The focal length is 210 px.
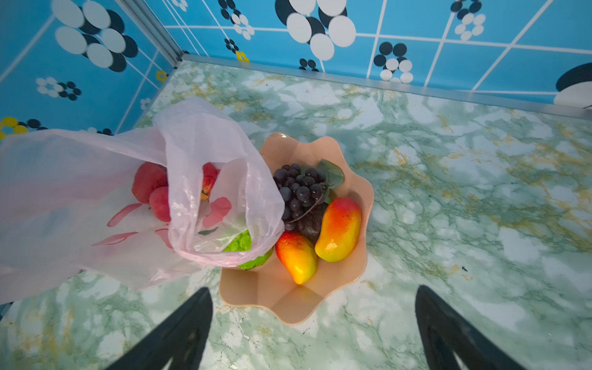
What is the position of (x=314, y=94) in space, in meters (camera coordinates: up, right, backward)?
(0.172, 0.004, -0.446)

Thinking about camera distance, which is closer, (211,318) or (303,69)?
(211,318)

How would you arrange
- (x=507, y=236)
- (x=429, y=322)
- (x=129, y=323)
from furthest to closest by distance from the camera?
(x=129, y=323)
(x=507, y=236)
(x=429, y=322)

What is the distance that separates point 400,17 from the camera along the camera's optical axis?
0.344 meters

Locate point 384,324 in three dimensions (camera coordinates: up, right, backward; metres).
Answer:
(-0.181, 0.096, -0.277)

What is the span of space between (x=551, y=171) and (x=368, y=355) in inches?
14.30

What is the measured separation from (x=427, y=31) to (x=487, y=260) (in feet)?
1.131

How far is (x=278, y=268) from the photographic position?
30.3 centimetres

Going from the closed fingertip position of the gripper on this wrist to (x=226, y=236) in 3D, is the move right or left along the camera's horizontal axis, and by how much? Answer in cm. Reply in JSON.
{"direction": "left", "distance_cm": 11.0}

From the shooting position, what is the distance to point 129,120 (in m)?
0.575

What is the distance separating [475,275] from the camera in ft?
0.912

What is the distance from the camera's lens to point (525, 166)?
315 millimetres

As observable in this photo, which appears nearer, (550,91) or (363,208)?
(363,208)

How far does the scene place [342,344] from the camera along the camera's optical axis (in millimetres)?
277

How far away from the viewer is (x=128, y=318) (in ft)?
1.134

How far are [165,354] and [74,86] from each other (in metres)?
0.675

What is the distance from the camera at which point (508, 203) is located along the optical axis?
302 mm

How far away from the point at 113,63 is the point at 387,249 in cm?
74.1

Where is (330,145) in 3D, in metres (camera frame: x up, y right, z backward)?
(0.049, 0.029, -0.319)

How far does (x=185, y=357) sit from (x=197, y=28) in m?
0.665

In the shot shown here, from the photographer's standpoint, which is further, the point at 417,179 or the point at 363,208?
the point at 417,179

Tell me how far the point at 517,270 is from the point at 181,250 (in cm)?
40.2

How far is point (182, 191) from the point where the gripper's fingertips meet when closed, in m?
0.176

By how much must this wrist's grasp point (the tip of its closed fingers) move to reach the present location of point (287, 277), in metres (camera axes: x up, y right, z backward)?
(-0.079, -0.034, -0.197)

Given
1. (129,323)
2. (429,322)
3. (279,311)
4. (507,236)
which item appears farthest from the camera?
(129,323)

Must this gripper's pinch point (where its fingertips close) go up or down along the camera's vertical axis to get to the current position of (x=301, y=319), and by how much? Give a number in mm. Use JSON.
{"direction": "down", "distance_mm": 101}

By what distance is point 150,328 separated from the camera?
33.3 centimetres
